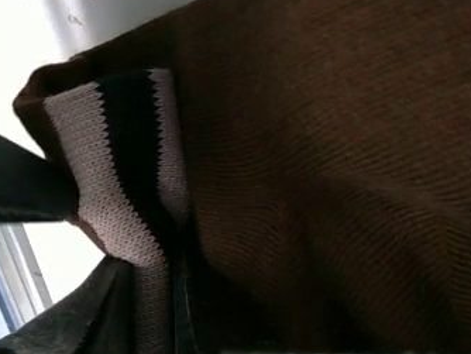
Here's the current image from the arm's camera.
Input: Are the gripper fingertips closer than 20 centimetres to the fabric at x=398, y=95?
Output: Yes.
